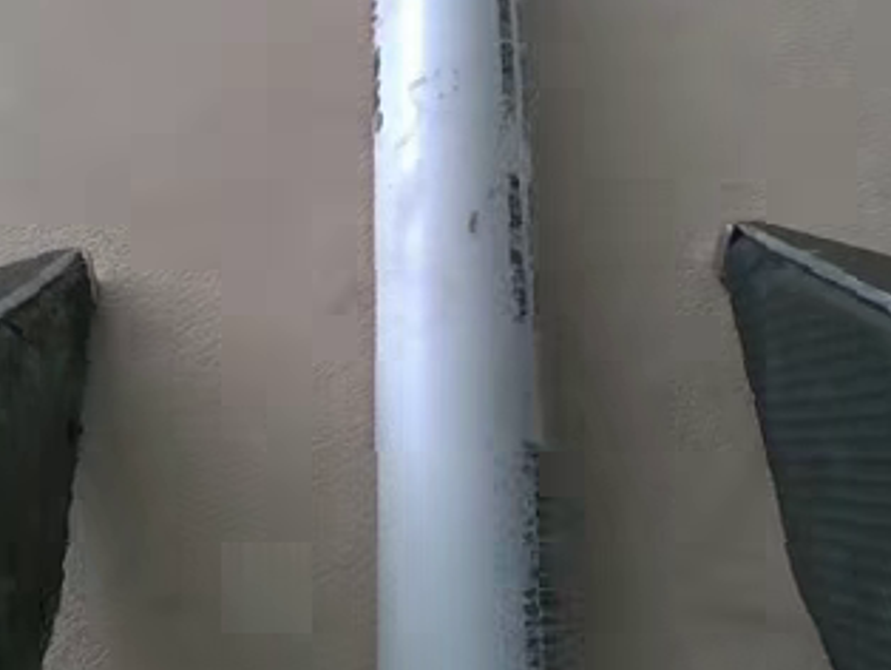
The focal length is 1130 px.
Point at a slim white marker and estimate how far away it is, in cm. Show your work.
Location: (461, 393)
Endpoints: (377, 257), (533, 254)
Size in the image = sqrt((533 - 377)^2 + (257 - 254)^2) = 156 px
Real size: about 1.3 cm
Distance = focal length * real size / size in the image = 1130 * 1.3 / 156 = 9.4 cm
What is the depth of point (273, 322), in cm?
10.4
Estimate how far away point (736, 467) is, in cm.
9.7
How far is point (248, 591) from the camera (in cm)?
9.5
